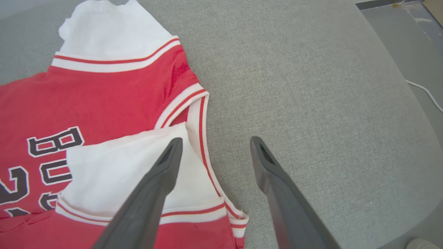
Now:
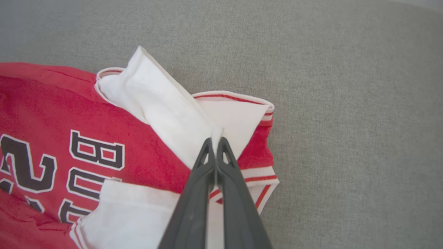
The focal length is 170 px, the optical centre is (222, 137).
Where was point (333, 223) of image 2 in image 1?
[247, 97]
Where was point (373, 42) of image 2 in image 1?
out of view
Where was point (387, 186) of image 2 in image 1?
[277, 59]
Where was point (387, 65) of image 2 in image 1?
out of view
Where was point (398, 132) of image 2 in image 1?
[271, 24]
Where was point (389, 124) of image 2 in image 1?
[263, 21]
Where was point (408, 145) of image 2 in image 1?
[282, 29]
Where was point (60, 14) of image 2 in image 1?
out of view
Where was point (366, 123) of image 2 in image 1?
[246, 27]
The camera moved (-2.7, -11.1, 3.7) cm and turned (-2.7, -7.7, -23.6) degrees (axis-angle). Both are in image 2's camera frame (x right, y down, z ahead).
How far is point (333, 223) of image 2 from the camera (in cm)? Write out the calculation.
Same point in image 1: (247, 97)
Lens distortion: small
With the camera's turn undone = (247, 97) rotated by (2.7, 7.7, 23.6) degrees = (287, 106)
Parallax in y = 106 − 223 = -117 px
Pixels from centre = 106 − 137 = -31 px
Depth = (focal length × move down − pixels from centre × move ahead) / parallax = (170 × (-11.1) − (-31) × 3.7) / (-117) = (-1887 − (-114.7)) / (-117) = -1772.3 / (-117) = 15.1 cm
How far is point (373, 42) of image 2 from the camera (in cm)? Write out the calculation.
Same point in image 1: out of view, so can't triangulate
Depth by eye ≈ 19.3 cm
